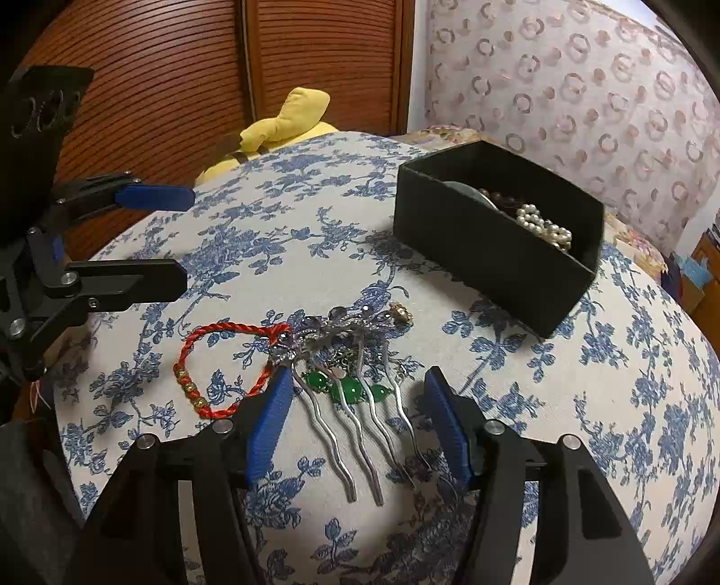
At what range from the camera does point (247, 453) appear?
6.8 centimetres

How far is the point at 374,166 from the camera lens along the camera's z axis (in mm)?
278

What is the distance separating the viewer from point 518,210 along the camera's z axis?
198 millimetres

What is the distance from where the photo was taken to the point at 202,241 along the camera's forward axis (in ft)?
0.66

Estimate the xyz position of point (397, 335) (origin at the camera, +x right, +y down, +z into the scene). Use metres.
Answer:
(0.020, 0.017, 0.144)

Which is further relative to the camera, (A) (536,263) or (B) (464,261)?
(B) (464,261)

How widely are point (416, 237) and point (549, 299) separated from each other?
93mm

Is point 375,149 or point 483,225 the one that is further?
point 375,149

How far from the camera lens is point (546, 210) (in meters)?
0.19

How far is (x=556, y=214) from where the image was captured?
18.6 cm

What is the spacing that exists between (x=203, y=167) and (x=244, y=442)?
86.8 centimetres

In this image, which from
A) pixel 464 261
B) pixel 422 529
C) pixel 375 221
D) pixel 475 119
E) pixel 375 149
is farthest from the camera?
pixel 475 119

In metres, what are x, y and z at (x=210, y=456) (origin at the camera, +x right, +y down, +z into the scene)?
(-0.041, 0.043, 0.061)

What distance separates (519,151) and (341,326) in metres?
2.09

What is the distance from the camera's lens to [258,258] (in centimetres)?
18.4

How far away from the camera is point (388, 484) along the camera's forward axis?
0.10 m

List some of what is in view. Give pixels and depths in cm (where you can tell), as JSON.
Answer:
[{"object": "black box", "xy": [495, 252], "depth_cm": 13.6}, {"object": "silver hair comb", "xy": [342, 360], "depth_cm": 13.5}, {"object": "red cord bracelet", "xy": [212, 369]}]

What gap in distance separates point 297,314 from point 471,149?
0.646ft
